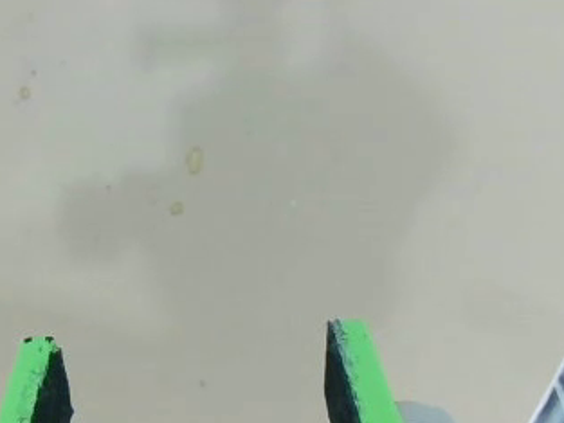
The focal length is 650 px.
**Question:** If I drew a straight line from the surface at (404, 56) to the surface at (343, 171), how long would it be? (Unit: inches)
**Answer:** approx. 2.3 inches

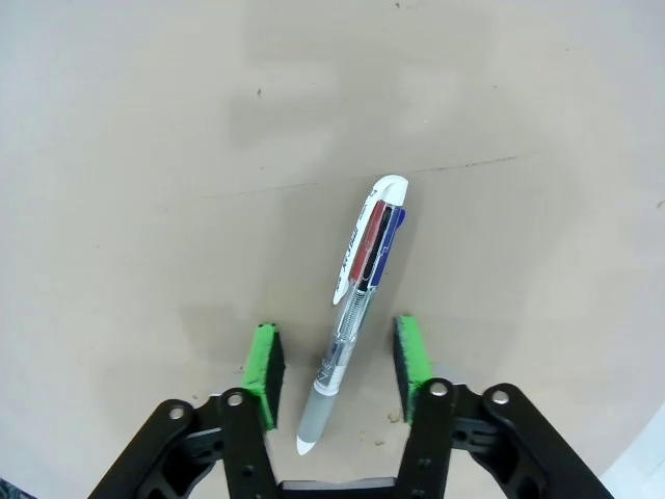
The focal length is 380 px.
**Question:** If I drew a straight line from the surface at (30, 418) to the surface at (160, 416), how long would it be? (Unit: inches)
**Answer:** approx. 8.1 inches

